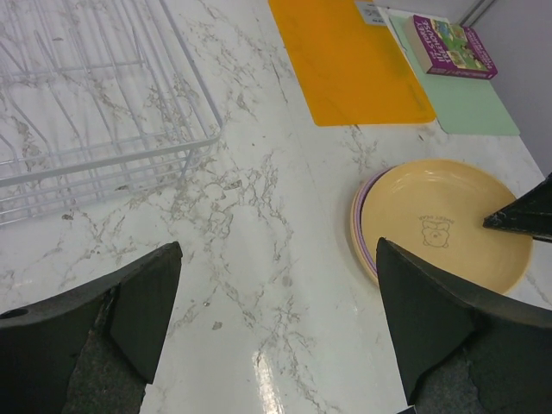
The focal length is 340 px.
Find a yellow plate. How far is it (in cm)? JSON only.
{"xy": [428, 206], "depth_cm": 46.4}
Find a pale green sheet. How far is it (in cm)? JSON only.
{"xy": [468, 107], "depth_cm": 67.4}
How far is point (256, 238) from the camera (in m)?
0.402
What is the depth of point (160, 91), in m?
0.438
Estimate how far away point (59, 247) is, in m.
0.328
